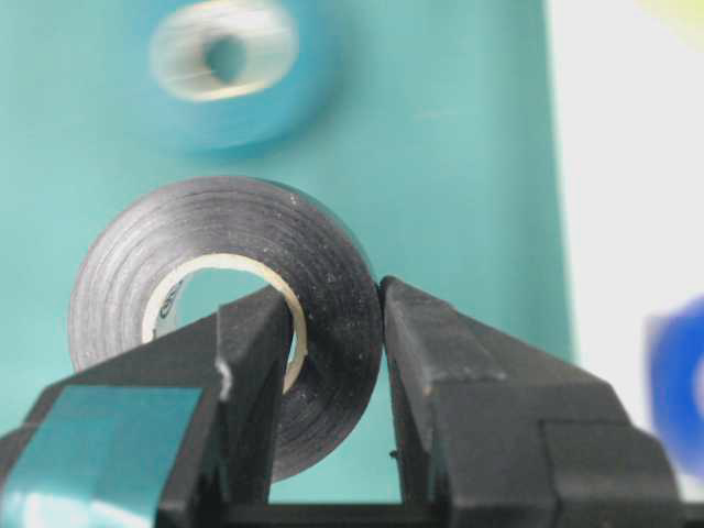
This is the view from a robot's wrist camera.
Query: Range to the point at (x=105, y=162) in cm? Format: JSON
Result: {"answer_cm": 26.1}
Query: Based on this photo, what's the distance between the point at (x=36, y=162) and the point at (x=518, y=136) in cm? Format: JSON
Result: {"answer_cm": 17.9}
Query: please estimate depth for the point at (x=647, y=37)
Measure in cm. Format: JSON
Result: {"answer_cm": 27.9}
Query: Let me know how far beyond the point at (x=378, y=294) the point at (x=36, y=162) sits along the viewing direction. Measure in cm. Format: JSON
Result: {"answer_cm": 11.6}
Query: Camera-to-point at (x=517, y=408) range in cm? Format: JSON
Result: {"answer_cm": 8.3}
